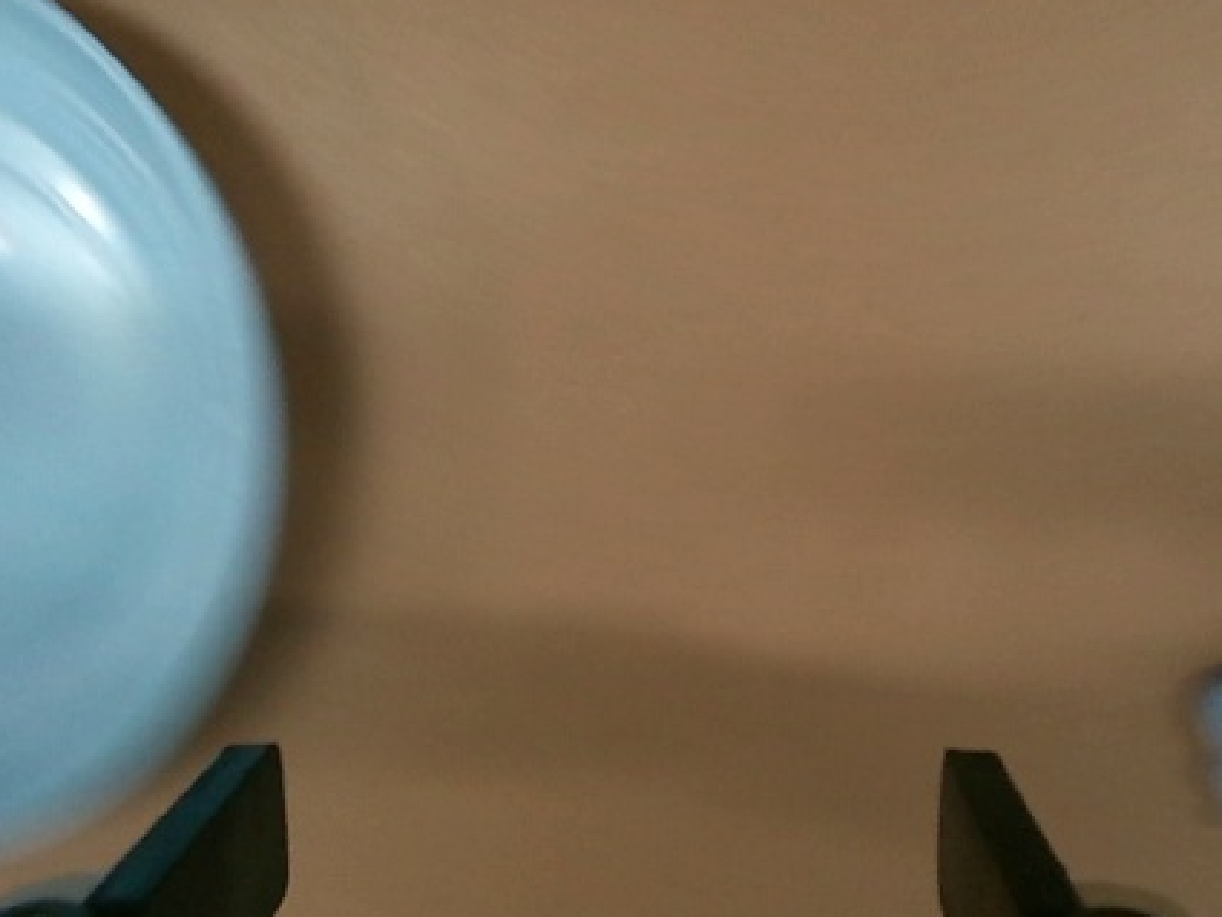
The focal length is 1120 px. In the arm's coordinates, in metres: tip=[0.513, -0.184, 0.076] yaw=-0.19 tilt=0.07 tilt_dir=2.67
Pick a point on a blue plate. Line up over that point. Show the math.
Blue plate: pixel (18, 421)
Where the gripper would land: (661, 647)
Offset right in the image ≈ -0.142 m
Offset up in the image ≈ 0.053 m
Image right, in the arm's axes = (cos(yaw), sin(yaw)) = (cos(-0.19), sin(-0.19)) = (0.982, -0.189)
Image up, in the arm's axes = (-sin(yaw), cos(yaw)) = (0.189, 0.982)
Move = offset right × image right + offset up × image up = -0.142 × (0.982, -0.189) + 0.053 × (0.189, 0.982) = (-0.129, 0.079) m
Goal = tip + move = (0.513, -0.184) + (-0.129, 0.079) = (0.384, -0.105) m
Length of the move = √((-0.129)² + 0.079²) = 0.151 m
Lined up to begin with (within 0.02 m)? 0.151 ≥ 0.02, so no
